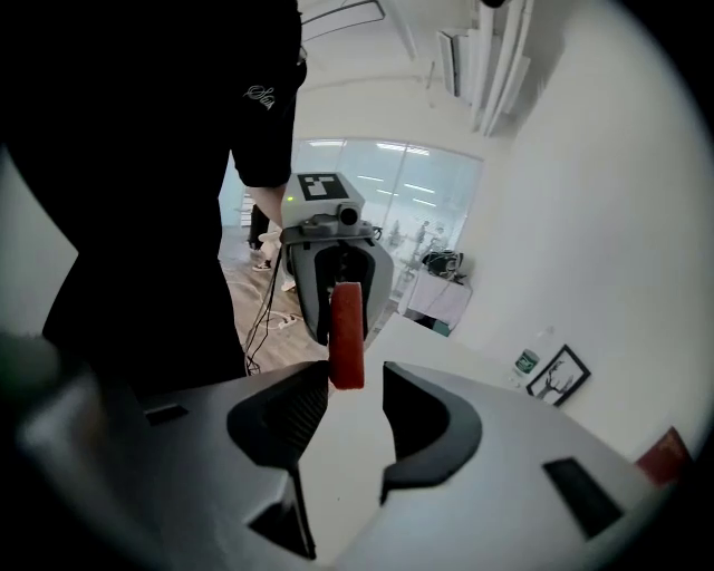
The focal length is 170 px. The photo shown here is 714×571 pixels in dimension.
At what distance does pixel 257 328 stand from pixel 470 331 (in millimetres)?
1838

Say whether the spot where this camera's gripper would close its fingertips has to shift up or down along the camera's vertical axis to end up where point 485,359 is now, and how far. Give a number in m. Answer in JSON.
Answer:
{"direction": "down", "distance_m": 0.249}

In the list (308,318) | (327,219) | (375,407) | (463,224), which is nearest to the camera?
(308,318)

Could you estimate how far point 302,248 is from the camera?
16.4 centimetres

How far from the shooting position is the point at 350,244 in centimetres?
17.5

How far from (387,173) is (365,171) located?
0.376m

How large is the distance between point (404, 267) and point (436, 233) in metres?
0.692

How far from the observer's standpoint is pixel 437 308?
1.799m

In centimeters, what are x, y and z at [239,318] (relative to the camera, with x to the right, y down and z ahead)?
(-108.2, 35.4, 132.7)

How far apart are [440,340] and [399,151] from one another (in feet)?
8.728

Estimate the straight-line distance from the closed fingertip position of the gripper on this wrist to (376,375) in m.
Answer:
0.309

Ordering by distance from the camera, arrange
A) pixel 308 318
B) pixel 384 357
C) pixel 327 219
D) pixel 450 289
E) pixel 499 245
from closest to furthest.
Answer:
1. pixel 308 318
2. pixel 327 219
3. pixel 384 357
4. pixel 499 245
5. pixel 450 289

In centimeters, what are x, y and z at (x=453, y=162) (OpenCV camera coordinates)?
(130.6, -160.9, 184.5)

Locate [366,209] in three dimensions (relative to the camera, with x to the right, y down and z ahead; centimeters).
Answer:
(13.4, -112.8, 256.9)

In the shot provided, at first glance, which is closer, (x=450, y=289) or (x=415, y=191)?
(x=450, y=289)

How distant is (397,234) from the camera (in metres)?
2.469

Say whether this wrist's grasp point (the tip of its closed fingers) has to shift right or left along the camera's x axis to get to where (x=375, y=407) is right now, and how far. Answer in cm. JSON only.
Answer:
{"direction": "right", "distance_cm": 4.1}

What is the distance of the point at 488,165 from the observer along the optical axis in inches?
64.10

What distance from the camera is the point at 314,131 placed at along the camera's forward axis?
8.395 ft

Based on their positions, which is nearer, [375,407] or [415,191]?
[375,407]

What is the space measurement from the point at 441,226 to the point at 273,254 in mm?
2310

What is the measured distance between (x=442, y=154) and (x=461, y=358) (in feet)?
8.458

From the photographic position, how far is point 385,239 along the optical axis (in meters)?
2.571

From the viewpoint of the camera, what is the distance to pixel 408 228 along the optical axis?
2.370 m

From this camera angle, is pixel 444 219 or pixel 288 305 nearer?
pixel 288 305

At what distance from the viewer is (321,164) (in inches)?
105.20

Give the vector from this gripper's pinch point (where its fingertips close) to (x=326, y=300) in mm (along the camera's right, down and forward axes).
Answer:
(-17, -37, 19)
